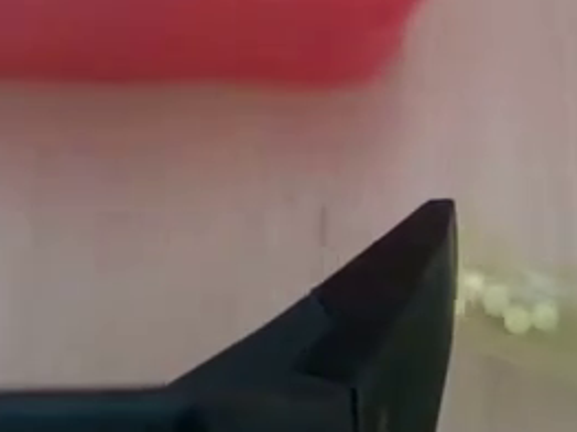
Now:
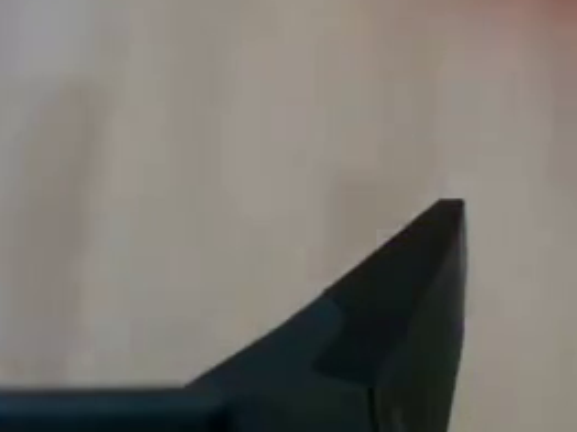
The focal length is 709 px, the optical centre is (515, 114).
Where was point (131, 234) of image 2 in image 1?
out of view
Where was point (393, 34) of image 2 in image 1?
out of view
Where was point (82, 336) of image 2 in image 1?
out of view
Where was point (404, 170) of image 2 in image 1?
out of view
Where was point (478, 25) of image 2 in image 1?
out of view
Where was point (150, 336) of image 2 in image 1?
out of view
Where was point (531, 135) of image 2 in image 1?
out of view
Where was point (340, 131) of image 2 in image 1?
out of view
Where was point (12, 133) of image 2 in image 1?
out of view
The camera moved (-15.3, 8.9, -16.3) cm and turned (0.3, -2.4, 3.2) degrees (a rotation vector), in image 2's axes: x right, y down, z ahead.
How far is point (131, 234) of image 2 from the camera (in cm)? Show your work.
Match in image 1: out of view, so can't triangulate
Depth ≈ 27.6 cm
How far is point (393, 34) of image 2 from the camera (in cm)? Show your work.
Match in image 1: out of view, so can't triangulate
Depth ≈ 31.2 cm
